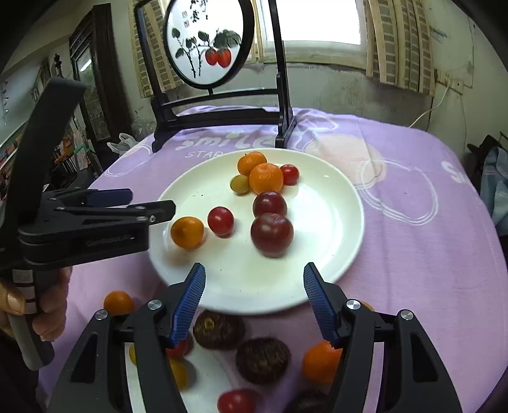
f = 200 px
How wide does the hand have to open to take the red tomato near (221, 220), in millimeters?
33mm.
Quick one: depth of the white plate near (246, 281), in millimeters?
183mm.
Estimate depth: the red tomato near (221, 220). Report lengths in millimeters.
210mm.
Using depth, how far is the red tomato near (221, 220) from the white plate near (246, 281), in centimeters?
7cm.
